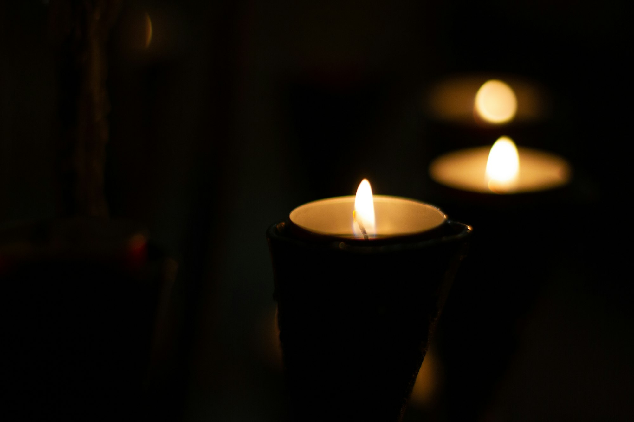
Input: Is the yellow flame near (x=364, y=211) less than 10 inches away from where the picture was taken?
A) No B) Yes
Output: B
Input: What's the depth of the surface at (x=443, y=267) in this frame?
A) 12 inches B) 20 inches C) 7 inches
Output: C
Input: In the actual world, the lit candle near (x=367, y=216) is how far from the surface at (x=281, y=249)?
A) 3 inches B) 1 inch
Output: B
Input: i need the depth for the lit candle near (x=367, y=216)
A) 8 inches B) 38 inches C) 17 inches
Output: A
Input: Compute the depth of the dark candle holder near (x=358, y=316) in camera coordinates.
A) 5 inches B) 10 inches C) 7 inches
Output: C
